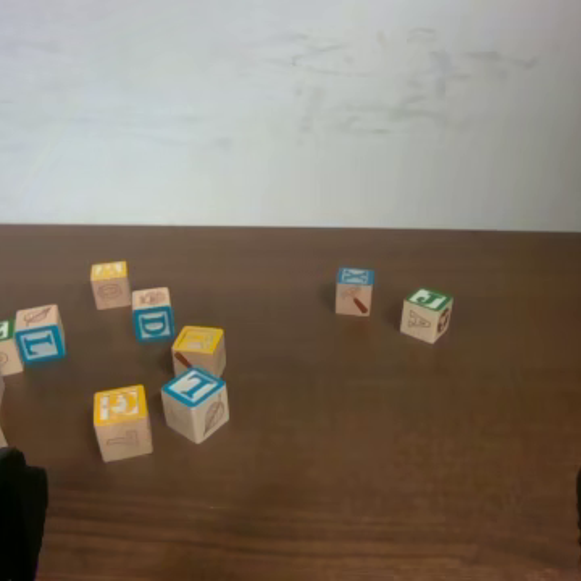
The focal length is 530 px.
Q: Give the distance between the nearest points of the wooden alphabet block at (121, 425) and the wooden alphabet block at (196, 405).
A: roughly 1.1 centimeters
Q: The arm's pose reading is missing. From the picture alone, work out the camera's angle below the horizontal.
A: roughly 30°
